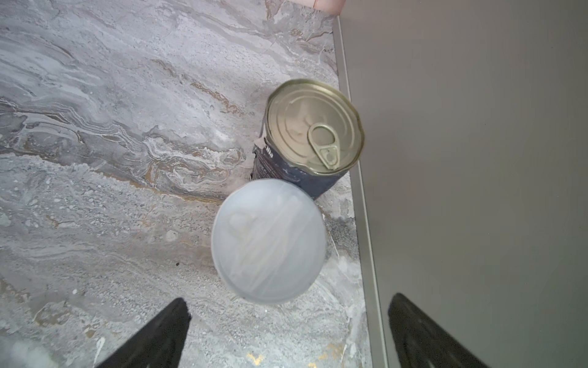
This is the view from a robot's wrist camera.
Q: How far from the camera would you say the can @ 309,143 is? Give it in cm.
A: The depth is 13.9 centimeters.
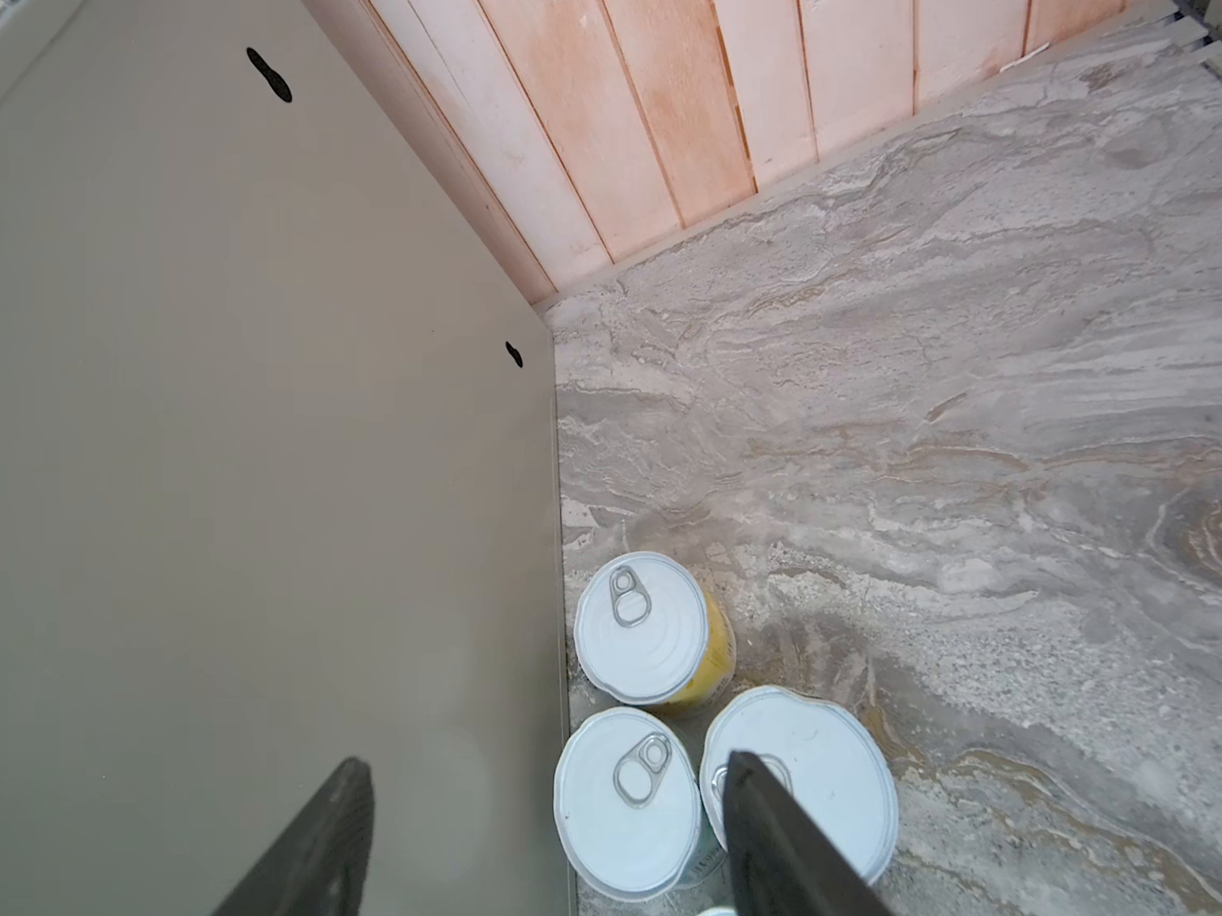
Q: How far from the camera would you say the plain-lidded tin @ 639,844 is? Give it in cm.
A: The depth is 24.6 centimeters.
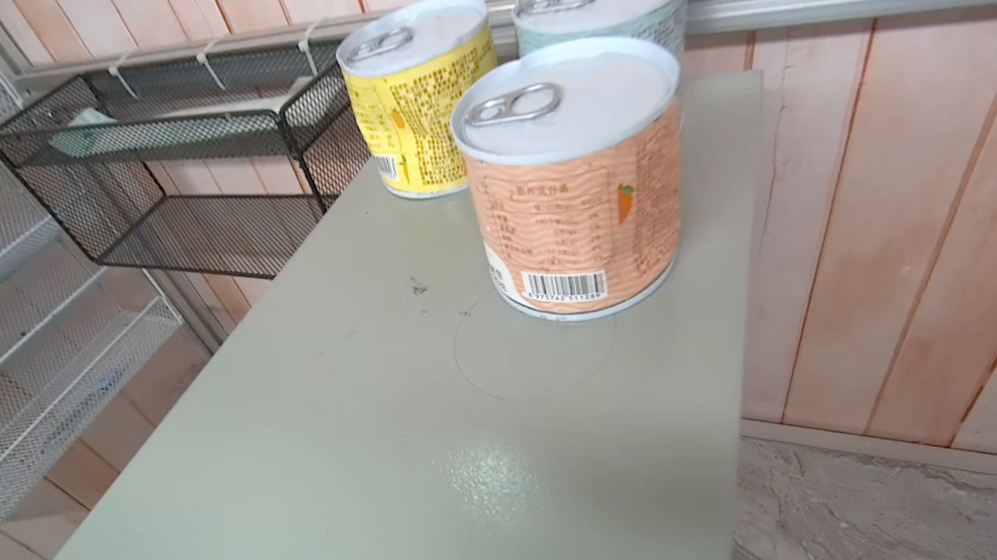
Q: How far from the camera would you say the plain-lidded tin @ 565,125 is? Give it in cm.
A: The depth is 17.1 centimeters.
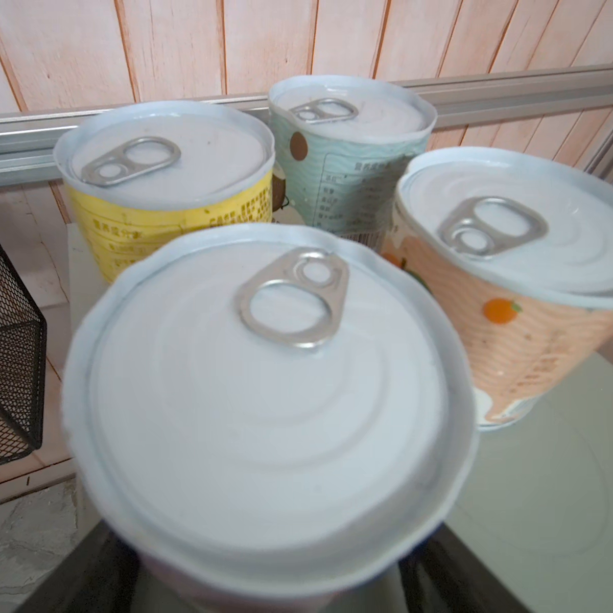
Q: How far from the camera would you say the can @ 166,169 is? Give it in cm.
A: The depth is 11.3 centimeters.
